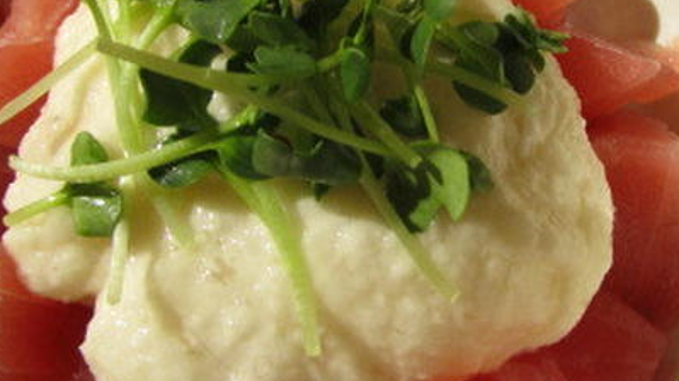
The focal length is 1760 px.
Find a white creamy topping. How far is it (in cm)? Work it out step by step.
Location: (348, 250)
Opposite edges: (31, 286), (608, 194)
Apparent size = sqrt((608 - 31)^2 + (286 - 194)^2) = 584 px
Actual size ≈ 7.1 cm
Depth = focal length * actual size / apparent size = 1760 * 7.1 / 584 = 21.4 cm
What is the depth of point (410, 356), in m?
0.216
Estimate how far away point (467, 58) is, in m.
0.225
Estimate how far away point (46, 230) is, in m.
0.215
